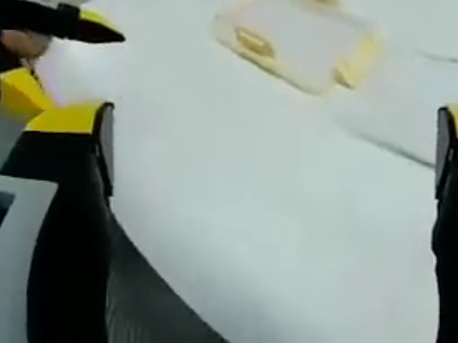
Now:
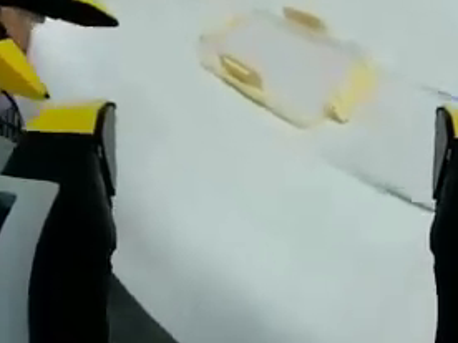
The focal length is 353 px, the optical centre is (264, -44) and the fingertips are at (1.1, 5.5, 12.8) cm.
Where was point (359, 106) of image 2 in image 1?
[367, 75]
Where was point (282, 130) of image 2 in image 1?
[293, 96]
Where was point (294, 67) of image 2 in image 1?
[306, 40]
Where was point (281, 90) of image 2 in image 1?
[293, 60]
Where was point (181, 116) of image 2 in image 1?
[196, 87]
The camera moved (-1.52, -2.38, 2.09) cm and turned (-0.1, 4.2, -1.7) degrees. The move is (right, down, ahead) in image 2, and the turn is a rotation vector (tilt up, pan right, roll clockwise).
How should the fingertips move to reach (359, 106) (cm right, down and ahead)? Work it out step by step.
In image 1: (367, 75)
Lens distortion: too large to triangulate
Estimated depth ~ 28.3 cm
Right of the camera ~ 8.4 cm
Down from the camera ~ 13.3 cm
From the fingertips = (right, down, depth) - fingertips = (8.4, 13.3, 28.3) - (1.1, 5.5, 12.8) = (7.3, 7.8, 15.5) cm
Between the fingers? no
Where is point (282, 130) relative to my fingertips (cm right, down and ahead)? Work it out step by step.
In image 1: (293, 96)
Lens distortion: too large to triangulate
Estimated depth ~ 27.5 cm
Right of the camera ~ 1.6 cm
Down from the camera ~ 14.9 cm
From the fingertips = (right, down, depth) - fingertips = (1.6, 14.9, 27.5) - (1.1, 5.5, 12.8) = (0.5, 9.4, 14.7) cm
Between the fingers? no
